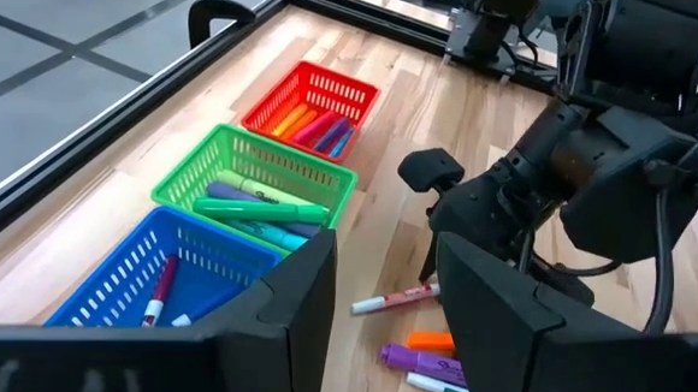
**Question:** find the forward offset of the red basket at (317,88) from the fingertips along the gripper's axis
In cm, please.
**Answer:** 42.4 centimetres.

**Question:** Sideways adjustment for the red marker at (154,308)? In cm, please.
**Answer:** 16.6 centimetres to the left.

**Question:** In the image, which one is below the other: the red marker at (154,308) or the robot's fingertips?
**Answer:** The red marker at (154,308).

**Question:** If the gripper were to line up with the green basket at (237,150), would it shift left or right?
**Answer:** Left.

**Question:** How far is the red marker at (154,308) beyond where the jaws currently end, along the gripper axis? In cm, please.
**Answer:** 14.8 centimetres.

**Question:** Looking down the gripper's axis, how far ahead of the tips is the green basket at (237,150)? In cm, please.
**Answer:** 29.4 centimetres.

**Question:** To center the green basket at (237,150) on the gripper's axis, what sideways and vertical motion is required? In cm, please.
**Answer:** 13.6 centimetres to the left; 5.0 centimetres down.

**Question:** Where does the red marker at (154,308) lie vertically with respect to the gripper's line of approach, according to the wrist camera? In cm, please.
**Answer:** 13.4 centimetres down.

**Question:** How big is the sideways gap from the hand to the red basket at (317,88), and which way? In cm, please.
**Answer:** 6.6 centimetres to the left.

